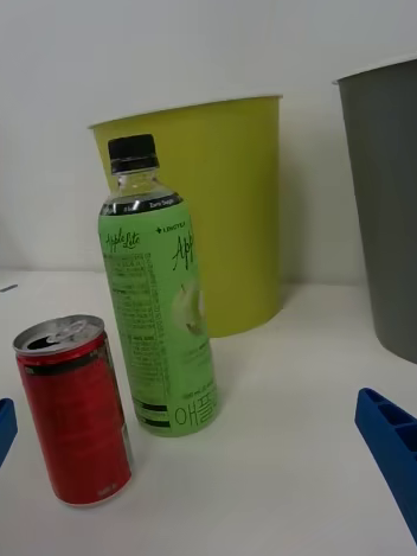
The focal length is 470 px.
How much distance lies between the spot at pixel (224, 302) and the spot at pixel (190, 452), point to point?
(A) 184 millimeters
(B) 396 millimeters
A
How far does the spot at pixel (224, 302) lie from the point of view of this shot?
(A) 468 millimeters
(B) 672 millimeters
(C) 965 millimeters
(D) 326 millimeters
A
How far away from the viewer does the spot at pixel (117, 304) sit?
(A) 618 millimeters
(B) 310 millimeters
B
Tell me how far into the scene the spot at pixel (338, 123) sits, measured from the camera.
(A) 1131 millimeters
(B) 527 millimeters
B
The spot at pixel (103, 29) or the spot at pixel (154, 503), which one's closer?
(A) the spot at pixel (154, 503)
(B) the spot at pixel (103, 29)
A
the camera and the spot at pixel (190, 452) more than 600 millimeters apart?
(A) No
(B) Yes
A
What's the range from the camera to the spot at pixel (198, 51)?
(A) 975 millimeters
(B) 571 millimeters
B
